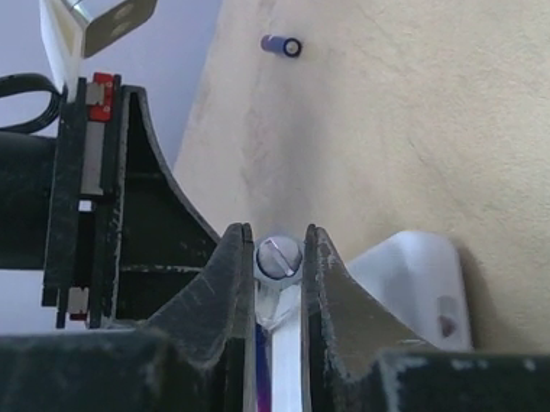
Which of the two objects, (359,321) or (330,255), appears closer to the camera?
(359,321)

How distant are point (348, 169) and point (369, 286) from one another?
7.1 cm

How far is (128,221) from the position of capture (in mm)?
236

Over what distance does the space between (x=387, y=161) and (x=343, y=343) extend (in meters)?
0.133

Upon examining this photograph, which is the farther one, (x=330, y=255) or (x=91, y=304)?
(x=91, y=304)

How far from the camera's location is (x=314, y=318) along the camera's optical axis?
0.289 ft

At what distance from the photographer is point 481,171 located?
156mm

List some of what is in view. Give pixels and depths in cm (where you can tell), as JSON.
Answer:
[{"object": "remote", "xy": [427, 281], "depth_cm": 14.7}, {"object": "clear-handled screwdriver", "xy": [278, 255]}]

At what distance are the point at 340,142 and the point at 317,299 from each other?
15.0 centimetres

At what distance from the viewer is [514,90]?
149 mm

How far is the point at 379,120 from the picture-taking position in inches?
8.30

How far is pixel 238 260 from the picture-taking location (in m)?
0.116

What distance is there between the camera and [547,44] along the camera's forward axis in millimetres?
140

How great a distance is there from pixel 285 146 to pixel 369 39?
83mm

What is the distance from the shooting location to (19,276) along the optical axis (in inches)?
24.77

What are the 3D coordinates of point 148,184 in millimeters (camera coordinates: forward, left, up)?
(240, 53, 9)

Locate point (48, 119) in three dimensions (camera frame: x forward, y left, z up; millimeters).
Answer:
(237, 95, 36)

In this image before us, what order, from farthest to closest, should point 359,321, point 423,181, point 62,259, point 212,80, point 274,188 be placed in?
point 212,80
point 274,188
point 62,259
point 423,181
point 359,321
